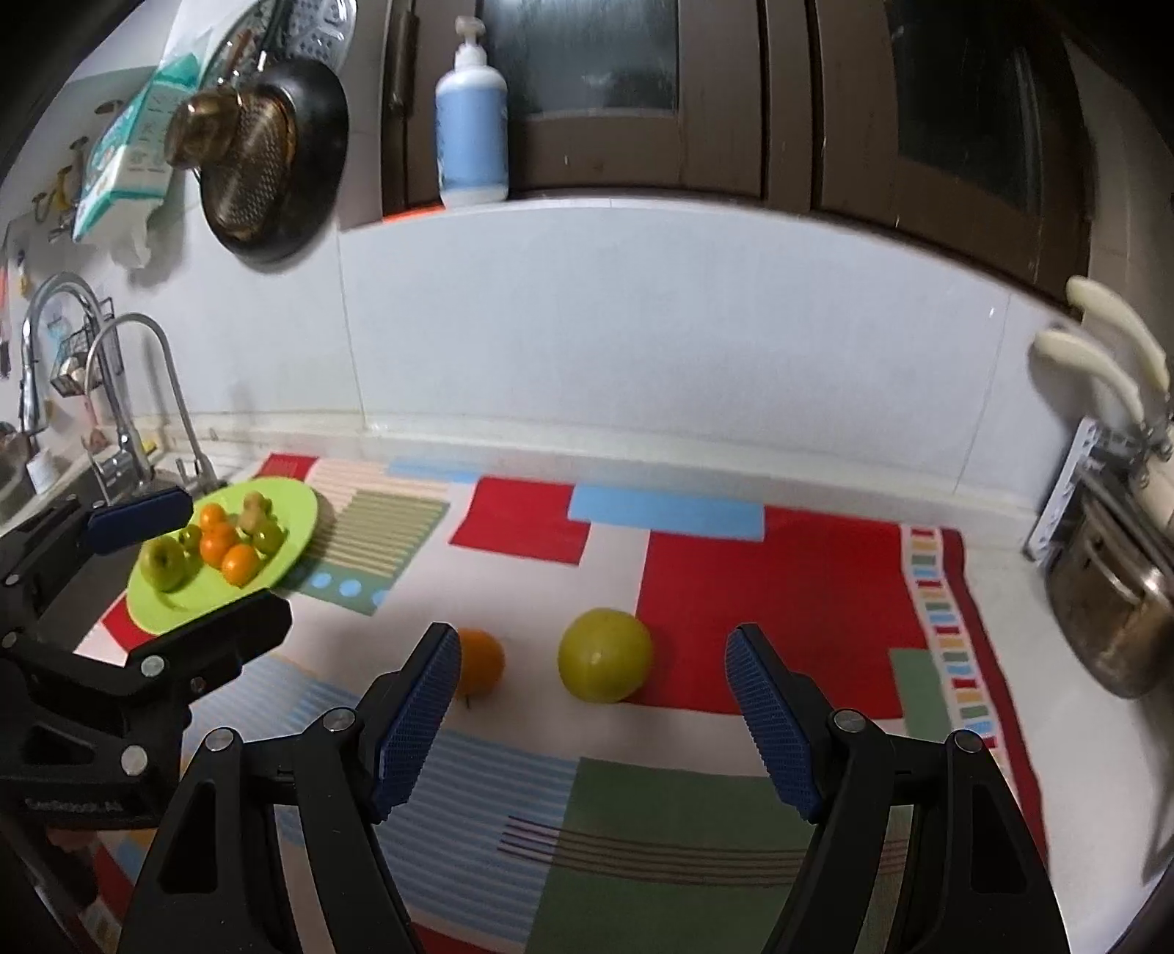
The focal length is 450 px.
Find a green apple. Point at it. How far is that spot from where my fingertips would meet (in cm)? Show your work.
Where the fingertips would meet: pixel (597, 629), depth ≈ 12.9 cm
Green apple: pixel (605, 650), depth ≈ 21.0 cm
Forward = object depth - fingertip depth = 21.0 - 12.9 = 8.1 cm
Right of the fingertips ≈ 0.5 cm
Down from the fingertips ≈ 3.3 cm
Distance = √(forward² + right² + down²) = √(8.1² + 0.5² + 3.3²) = 8.8 cm
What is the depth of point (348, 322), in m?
0.36
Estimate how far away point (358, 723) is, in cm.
7.3
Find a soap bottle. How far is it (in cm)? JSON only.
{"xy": [462, 173], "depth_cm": 27.7}
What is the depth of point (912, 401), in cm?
29.6
